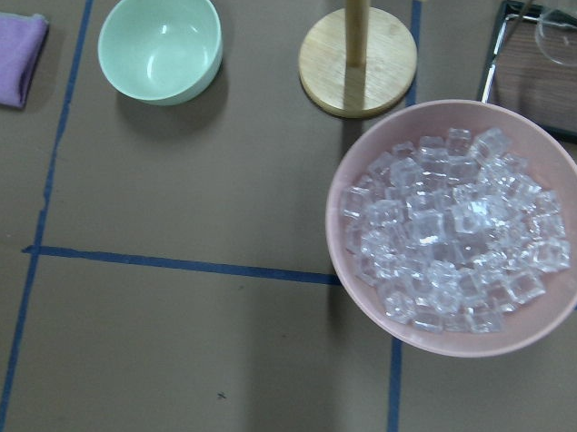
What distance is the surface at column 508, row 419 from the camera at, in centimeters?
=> Around 38.3 cm.
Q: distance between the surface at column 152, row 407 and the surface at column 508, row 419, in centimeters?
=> The distance is about 34.3 cm.
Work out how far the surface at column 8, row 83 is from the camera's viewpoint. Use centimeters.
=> Maybe 50.1 cm.
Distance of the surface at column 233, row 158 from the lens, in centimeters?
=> 46.6 cm.
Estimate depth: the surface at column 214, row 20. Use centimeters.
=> The camera is 44.4 cm from the surface at column 214, row 20.
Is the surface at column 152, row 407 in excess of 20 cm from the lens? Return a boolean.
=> True
